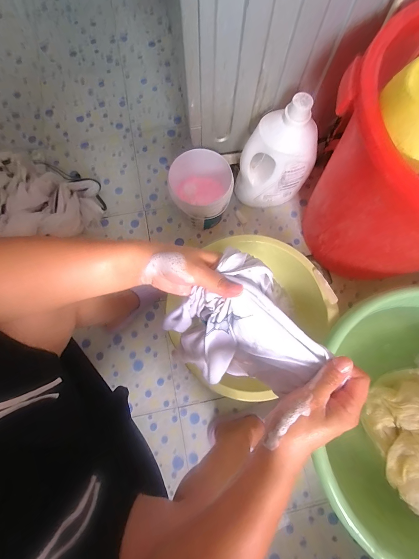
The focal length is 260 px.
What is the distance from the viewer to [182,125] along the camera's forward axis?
3.061 ft

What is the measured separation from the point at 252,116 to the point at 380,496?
3.201 ft

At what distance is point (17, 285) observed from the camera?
267 millimetres

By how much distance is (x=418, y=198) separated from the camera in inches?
15.06

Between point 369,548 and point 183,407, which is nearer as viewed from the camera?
point 369,548

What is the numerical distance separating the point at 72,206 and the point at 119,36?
723 millimetres

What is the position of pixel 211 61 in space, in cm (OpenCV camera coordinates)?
(0.4, -42.3, 51.1)

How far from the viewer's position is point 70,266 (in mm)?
285

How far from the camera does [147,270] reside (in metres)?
0.30

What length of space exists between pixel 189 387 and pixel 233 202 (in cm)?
58.0

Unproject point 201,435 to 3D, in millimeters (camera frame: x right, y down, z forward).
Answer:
(-21, 422, 709)

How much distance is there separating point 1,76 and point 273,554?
5.904 ft

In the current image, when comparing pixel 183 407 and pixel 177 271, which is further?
pixel 183 407

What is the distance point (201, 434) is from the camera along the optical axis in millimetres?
710

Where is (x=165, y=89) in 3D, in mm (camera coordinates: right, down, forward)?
(-163, -707, 978)

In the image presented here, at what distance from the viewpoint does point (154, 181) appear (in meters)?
0.89

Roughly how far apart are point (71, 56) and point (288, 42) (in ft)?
2.96

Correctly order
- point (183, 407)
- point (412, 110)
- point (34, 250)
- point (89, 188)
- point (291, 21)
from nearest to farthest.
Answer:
point (34, 250) < point (412, 110) < point (291, 21) < point (183, 407) < point (89, 188)

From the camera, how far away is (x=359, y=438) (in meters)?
0.76

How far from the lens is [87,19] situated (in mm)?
1027

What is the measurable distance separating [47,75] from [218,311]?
128.2 cm

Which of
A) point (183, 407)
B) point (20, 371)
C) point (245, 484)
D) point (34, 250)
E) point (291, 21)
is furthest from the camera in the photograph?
point (183, 407)
